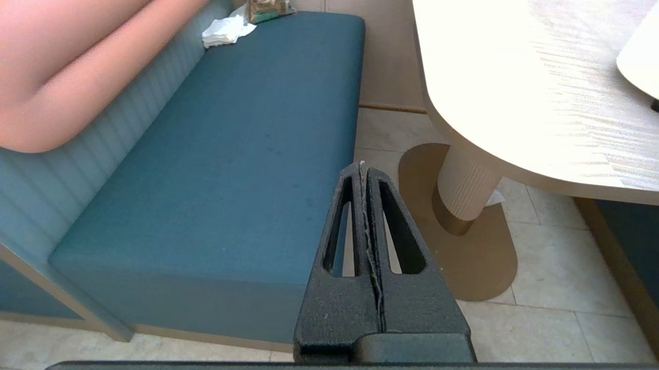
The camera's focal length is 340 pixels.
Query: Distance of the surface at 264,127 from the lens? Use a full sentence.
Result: The distance between the lens and the surface at 264,127 is 81.6 cm.
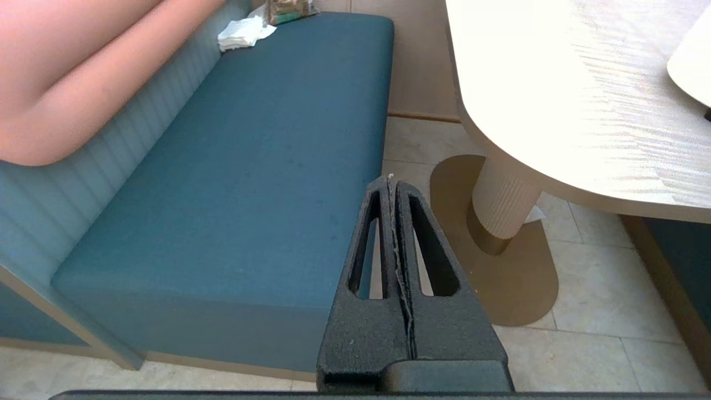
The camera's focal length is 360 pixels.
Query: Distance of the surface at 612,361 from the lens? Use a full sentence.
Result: The distance between the lens and the surface at 612,361 is 96.8 cm.
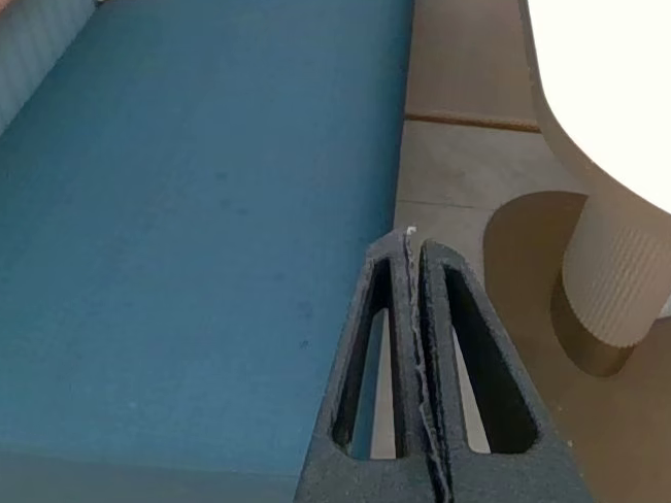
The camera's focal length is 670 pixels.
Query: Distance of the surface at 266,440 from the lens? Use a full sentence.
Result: The distance between the lens and the surface at 266,440 is 56.4 cm.
